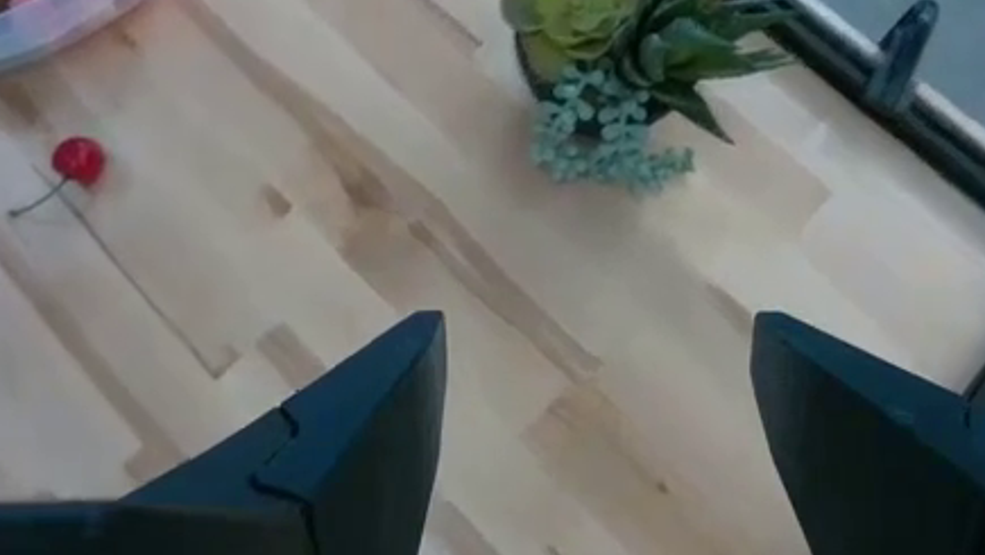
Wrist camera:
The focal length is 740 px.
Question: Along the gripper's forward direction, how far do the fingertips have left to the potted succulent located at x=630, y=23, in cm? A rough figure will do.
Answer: About 26cm.

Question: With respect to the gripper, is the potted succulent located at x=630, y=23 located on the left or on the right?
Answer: Right, judging by the image.

